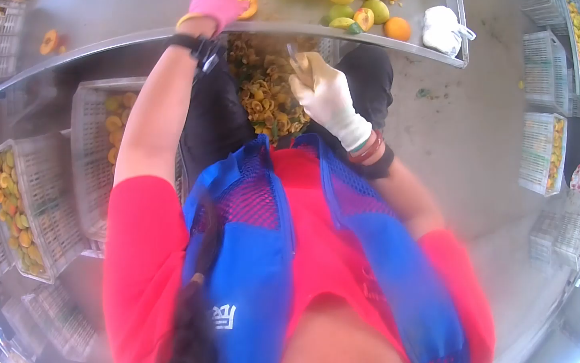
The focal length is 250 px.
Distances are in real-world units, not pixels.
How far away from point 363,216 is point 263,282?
14.2 cm

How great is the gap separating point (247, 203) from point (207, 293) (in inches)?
4.81

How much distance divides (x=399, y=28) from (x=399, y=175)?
1.254 feet

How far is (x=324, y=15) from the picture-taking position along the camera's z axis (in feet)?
1.496

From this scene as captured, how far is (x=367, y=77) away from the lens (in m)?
0.442

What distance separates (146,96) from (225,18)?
168 mm

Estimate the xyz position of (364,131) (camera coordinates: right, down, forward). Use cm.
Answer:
(11.0, -7.4, 34.8)

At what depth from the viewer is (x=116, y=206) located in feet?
0.695

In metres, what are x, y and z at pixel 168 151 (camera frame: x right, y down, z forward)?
(-0.160, -0.039, 0.294)

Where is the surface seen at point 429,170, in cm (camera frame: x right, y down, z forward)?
(67.9, -5.2, 105.8)

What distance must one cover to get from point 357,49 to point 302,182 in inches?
12.37

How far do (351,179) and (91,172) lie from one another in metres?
0.879

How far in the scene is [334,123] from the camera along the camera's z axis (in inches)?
13.62

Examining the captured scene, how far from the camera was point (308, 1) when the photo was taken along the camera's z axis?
0.453m

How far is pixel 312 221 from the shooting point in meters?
0.273

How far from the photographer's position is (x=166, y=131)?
285 millimetres

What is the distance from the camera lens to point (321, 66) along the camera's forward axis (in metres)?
0.322

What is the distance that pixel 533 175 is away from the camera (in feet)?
3.353
